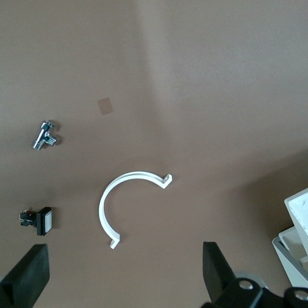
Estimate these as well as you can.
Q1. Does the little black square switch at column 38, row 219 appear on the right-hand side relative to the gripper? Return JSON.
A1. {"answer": false}

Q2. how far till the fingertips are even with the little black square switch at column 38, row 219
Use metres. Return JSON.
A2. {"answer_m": 0.357}

